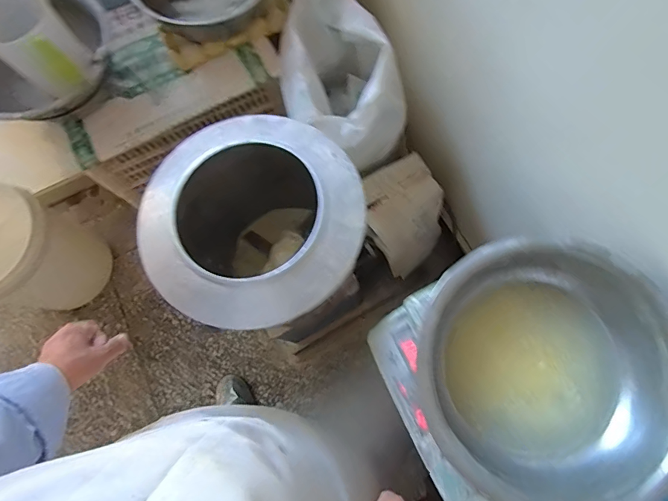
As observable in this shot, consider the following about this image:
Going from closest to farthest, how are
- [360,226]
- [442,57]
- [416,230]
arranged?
[360,226]
[416,230]
[442,57]

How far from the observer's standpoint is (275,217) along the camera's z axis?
1070 millimetres

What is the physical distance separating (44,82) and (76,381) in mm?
602

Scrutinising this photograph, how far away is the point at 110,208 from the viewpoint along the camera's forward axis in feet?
4.963

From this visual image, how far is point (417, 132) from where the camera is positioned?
4.193 feet

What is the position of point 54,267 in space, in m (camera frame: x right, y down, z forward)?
(-0.820, 0.048, 1.346)

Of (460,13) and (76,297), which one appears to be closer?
(460,13)

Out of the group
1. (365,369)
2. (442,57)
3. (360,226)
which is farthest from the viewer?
(365,369)

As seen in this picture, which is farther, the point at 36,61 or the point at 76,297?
the point at 76,297

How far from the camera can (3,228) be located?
1.126m

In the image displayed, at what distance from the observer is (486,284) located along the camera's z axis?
0.603 meters

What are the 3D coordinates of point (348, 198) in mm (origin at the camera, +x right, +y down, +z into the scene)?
(26, -84, 666)

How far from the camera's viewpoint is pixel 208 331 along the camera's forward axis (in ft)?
4.461

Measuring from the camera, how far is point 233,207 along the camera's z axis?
35.89 inches

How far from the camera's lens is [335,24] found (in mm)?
903

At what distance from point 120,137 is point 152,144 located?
0.085m

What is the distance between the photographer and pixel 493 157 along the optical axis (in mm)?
1173

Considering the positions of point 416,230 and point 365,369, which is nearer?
point 416,230

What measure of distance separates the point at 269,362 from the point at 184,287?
0.715 metres

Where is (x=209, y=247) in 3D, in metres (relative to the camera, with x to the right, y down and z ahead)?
(-0.261, -0.009, 0.935)

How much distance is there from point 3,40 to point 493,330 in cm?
88.2

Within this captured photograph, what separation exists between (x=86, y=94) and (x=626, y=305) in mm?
962

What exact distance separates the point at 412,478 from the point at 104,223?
1.174 metres
